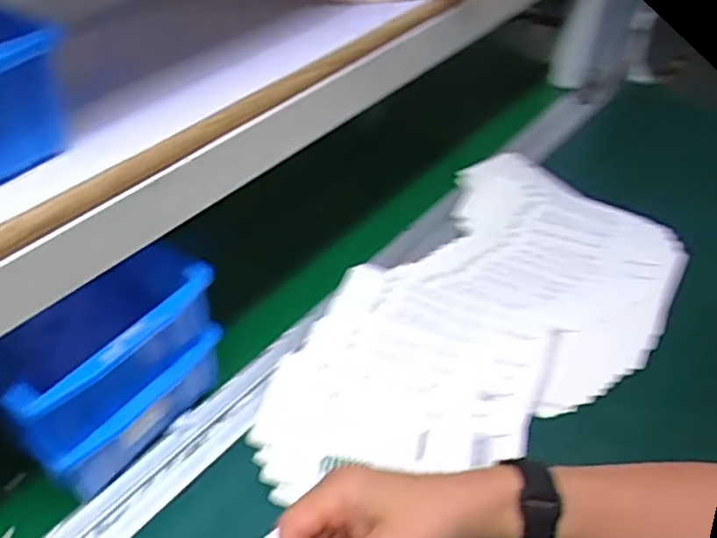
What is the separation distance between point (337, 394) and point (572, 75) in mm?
556

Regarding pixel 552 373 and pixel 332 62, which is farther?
pixel 552 373

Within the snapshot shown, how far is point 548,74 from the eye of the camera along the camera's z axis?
83.0 centimetres

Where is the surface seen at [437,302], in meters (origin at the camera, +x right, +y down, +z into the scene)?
(0.066, 0.028, 0.549)

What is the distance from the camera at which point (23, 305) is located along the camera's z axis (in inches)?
21.71

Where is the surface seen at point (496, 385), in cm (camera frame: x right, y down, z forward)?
(10.3, 8.7, 49.6)

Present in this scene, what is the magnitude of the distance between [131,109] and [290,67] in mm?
167

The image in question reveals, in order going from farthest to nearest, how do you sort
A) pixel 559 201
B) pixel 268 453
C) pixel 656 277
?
pixel 559 201 → pixel 656 277 → pixel 268 453

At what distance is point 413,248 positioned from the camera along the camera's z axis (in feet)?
2.06

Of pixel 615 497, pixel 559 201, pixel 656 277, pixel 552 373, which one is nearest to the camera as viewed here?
pixel 615 497

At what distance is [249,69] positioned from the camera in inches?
20.51

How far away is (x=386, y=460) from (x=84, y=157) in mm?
407

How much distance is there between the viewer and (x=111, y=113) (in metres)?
0.59

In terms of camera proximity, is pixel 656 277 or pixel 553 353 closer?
pixel 553 353

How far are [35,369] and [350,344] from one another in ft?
0.77

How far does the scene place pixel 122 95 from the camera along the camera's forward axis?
1.880 ft

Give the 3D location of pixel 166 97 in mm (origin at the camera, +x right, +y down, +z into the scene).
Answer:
(-167, -148, 572)

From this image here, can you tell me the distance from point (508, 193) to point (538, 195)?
0.097 feet

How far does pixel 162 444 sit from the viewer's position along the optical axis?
18.75 inches

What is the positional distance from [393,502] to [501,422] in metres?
0.14

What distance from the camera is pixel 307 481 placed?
0.45m

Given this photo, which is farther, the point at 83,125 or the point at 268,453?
the point at 83,125

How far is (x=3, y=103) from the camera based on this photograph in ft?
0.97
